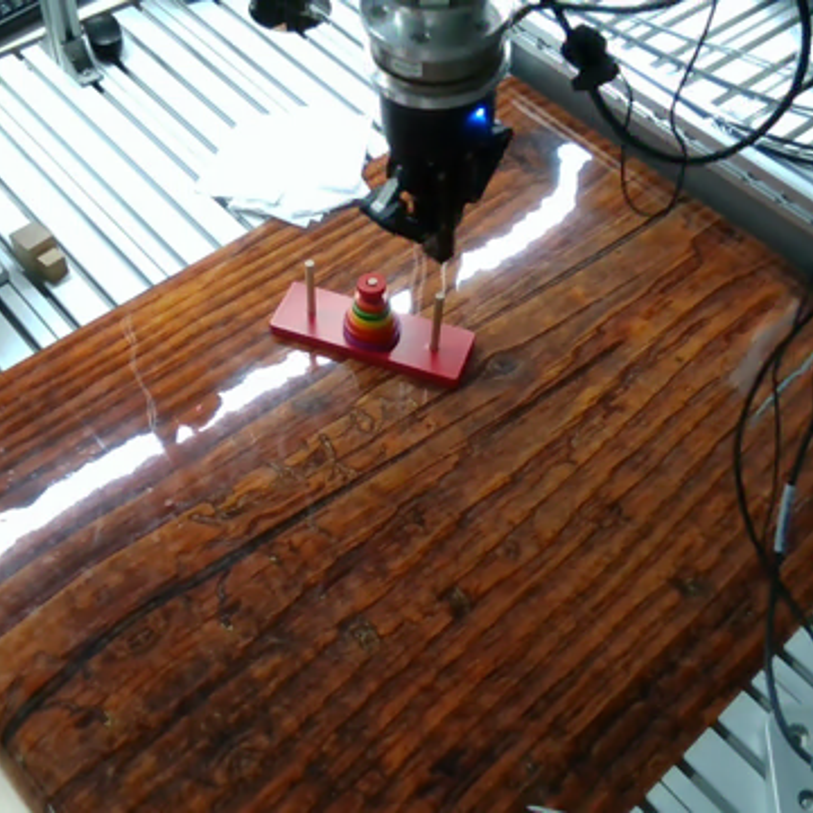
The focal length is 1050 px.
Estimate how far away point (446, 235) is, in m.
0.755
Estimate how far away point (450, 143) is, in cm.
64.9
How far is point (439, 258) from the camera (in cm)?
77.7
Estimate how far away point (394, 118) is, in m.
0.650
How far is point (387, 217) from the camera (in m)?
0.687
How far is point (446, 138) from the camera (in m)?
0.646
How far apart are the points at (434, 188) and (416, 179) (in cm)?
1.9
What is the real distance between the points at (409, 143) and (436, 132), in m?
0.022
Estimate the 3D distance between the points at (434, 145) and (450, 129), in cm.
1.5
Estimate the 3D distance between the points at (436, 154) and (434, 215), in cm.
7.5
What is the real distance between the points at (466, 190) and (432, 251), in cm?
5.8
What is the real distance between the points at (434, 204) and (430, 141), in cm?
7.2
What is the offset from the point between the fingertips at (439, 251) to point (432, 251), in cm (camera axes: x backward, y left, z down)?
2.1, 0.6, 0.3
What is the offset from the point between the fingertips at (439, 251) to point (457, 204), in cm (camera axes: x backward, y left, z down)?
4.8, -1.0, -2.6
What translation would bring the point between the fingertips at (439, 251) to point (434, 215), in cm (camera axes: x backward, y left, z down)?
5.9, 0.7, -1.6
